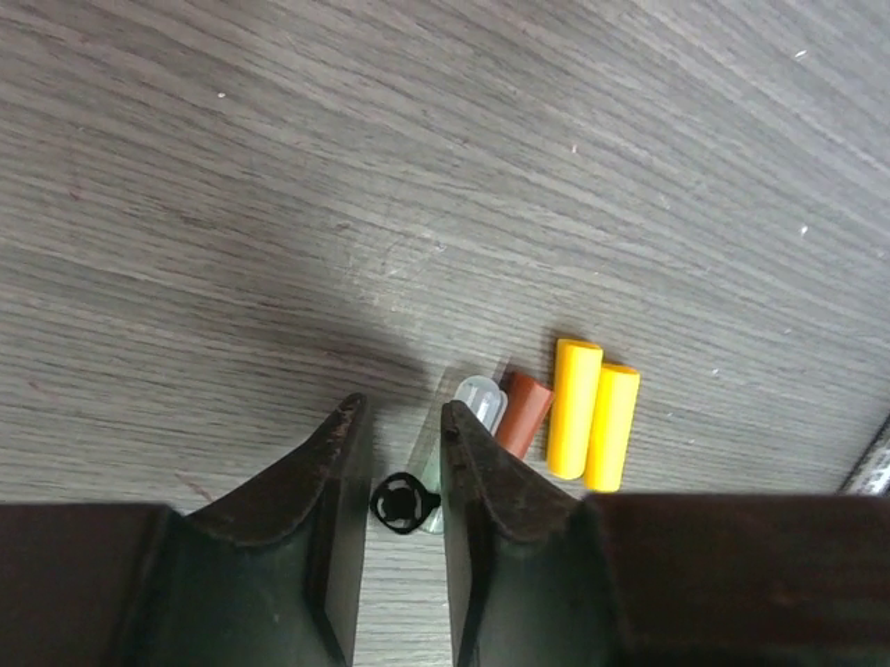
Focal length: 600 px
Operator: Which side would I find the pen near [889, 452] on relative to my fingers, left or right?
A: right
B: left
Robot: A
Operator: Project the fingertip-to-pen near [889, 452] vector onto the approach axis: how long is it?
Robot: 1.5 inches
